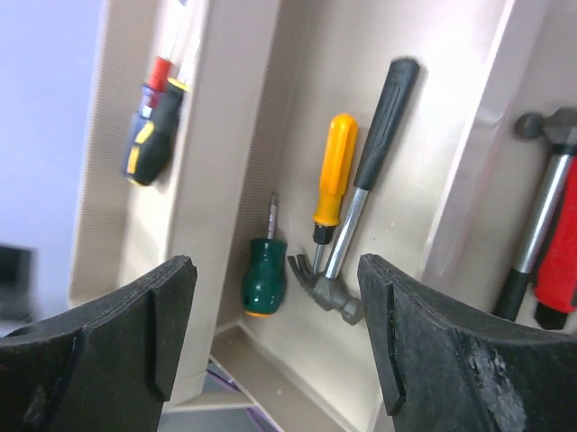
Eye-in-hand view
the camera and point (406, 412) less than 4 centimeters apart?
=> No
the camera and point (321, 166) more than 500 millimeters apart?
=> No
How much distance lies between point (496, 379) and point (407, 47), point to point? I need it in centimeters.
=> Approximately 20.5 centimeters
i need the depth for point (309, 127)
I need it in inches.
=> Approximately 10.3 inches
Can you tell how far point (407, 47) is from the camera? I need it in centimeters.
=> Approximately 20.9 centimeters
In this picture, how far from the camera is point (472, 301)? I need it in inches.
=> Approximately 12.0 inches
